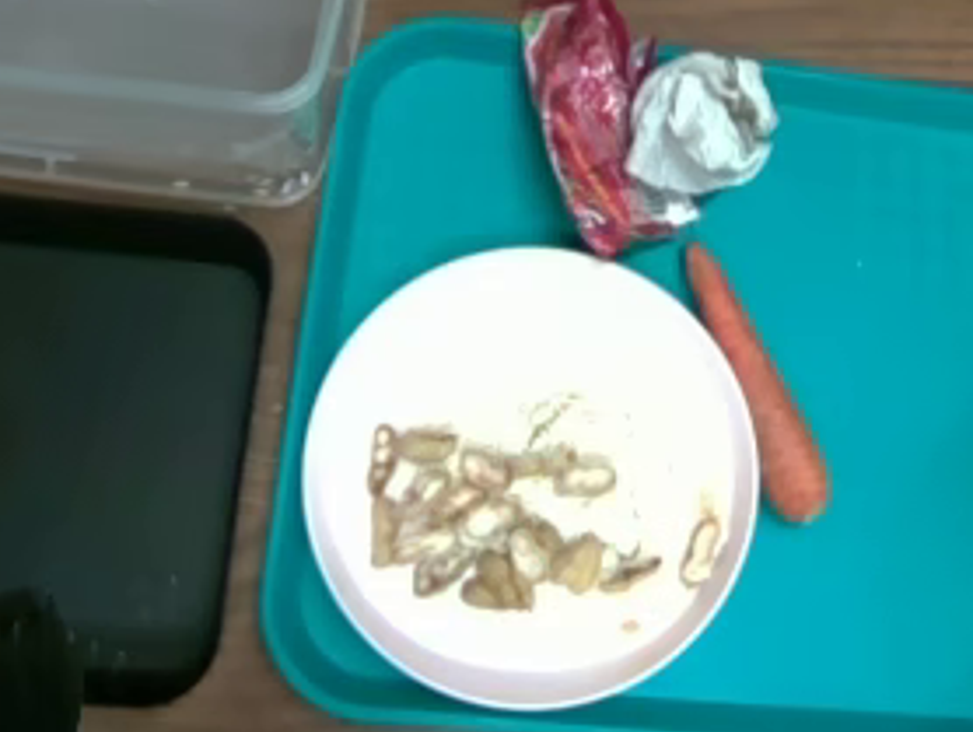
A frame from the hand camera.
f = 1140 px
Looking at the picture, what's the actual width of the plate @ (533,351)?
18.6 centimeters
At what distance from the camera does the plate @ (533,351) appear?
49.1 centimeters
